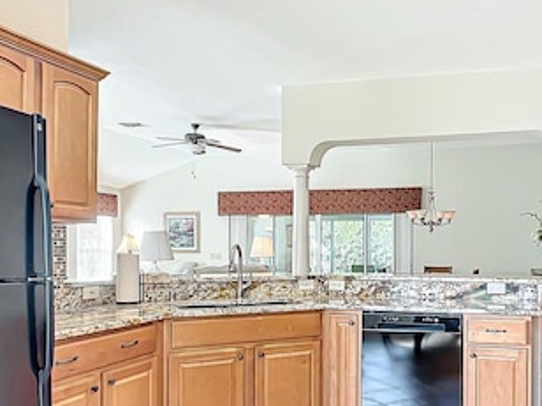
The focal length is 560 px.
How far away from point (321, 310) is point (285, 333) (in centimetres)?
26

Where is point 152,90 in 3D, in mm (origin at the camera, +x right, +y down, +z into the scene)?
(-1171, -1143, 6318)

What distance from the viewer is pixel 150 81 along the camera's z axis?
5983 mm

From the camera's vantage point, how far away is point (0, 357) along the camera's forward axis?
6.37 feet

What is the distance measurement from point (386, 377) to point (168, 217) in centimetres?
818

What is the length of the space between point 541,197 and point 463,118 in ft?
12.5

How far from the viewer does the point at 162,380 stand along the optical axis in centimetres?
307

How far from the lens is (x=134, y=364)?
2889 millimetres

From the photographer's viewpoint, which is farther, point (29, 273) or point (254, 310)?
point (254, 310)

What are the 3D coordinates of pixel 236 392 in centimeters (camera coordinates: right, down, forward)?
(-18, 107, 318)

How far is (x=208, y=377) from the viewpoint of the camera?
10.3 ft

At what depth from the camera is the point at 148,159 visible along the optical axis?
33.1ft

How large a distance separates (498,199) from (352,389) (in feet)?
19.5

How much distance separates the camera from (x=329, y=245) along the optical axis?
951 cm

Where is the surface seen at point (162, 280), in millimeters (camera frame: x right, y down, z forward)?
(-671, 513, 3813)

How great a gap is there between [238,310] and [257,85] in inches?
126

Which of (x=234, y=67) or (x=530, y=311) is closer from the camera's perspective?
(x=530, y=311)

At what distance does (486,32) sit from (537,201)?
4786 mm

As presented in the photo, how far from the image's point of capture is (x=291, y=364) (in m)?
3.31

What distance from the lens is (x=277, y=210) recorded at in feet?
32.4

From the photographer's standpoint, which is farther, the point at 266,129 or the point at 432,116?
the point at 266,129

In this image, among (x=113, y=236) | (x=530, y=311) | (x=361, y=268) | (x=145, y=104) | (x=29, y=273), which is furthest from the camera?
(x=113, y=236)

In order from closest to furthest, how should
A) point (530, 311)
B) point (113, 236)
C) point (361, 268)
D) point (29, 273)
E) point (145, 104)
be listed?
point (29, 273), point (530, 311), point (145, 104), point (361, 268), point (113, 236)
